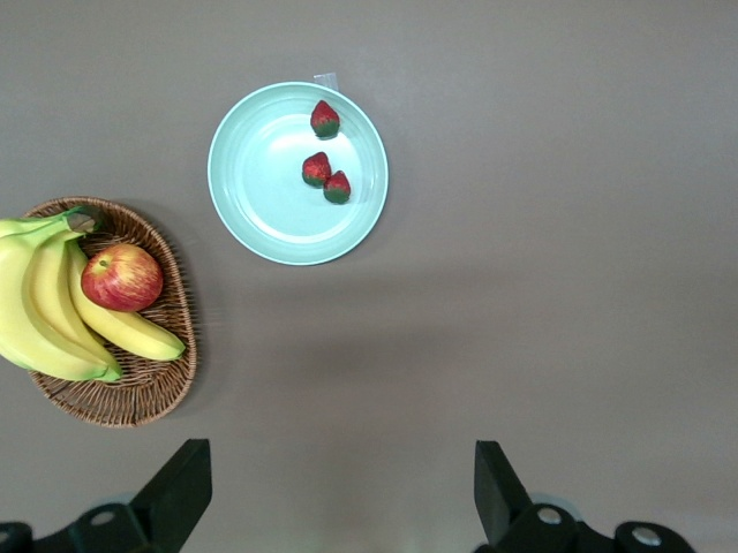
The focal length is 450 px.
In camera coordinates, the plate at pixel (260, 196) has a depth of 51.4 cm.
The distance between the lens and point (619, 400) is 58.1 cm.
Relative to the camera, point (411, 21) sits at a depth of 48.2 cm.
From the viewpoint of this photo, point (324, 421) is 58.4 cm away.
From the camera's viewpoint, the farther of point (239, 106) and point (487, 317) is point (487, 317).
